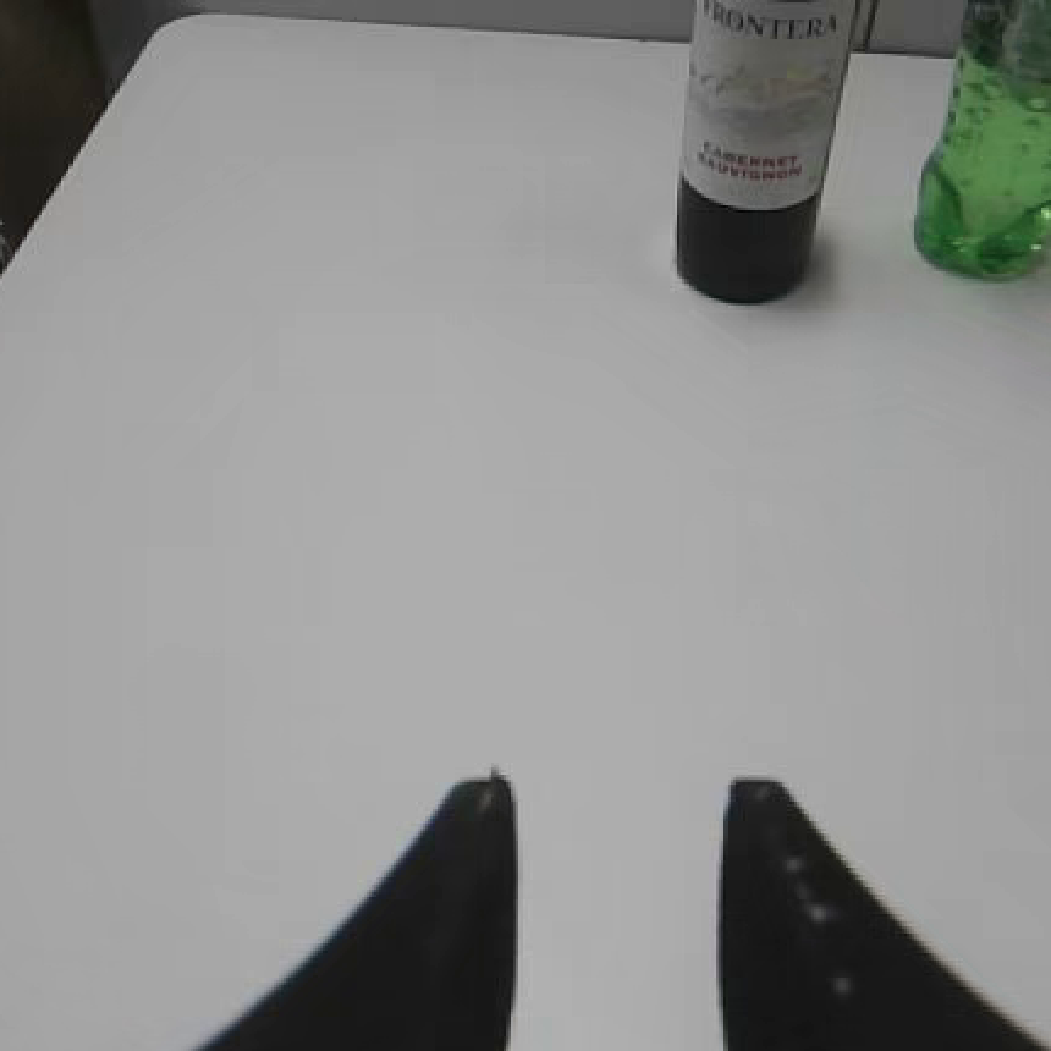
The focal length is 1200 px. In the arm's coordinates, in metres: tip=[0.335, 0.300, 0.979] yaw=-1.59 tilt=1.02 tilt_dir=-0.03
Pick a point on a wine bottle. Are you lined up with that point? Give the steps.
Wine bottle: at (756, 135)
Going straight down, the gripper lands: below the picture
Offset right in the picture ≈ 0.058 m
Offset up in the picture ≈ 0.368 m
Picture right, in the arm's axes = (cos(yaw), sin(yaw)) = (cos(-1.59), sin(-1.59)) = (-0.019, -1.000)
Picture up, in the arm's axes = (-sin(yaw), cos(yaw)) = (1.000, -0.019)
Move = offset right × picture right + offset up × picture up = 0.058 × (-0.019, -1.000) + 0.368 × (1.000, -0.019) = (0.367, -0.065) m
New position = tip + move = (0.335, 0.300) + (0.367, -0.065) = (0.702, 0.235) m
Distance to move = √(0.367² + (-0.065)²) = 0.373 m
Lined up (within 0.02 m)? 0.373 ≥ 0.02, so no
